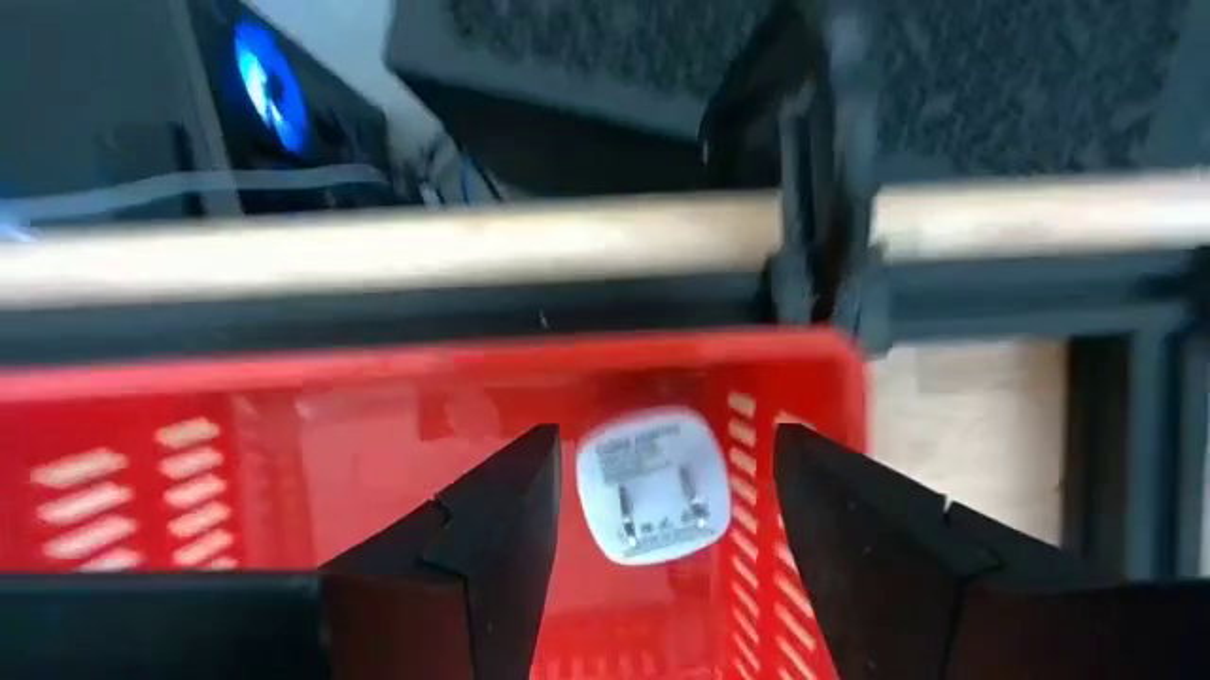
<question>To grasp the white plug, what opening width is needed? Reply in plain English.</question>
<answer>The white plug: about 2.9 cm.</answer>
